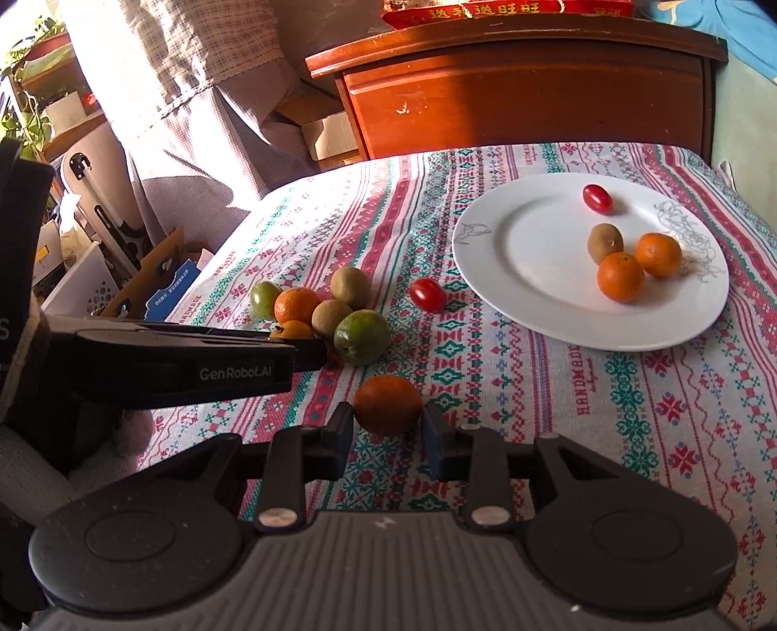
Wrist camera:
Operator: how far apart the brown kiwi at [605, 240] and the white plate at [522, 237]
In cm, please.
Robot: 6.7 centimetres
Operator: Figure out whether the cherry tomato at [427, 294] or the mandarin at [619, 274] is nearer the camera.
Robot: the mandarin
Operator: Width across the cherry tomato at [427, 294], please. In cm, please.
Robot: 2.6 centimetres
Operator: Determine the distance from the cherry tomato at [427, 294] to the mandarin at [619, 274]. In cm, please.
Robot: 11.6 centimetres
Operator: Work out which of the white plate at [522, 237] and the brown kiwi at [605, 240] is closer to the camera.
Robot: the brown kiwi
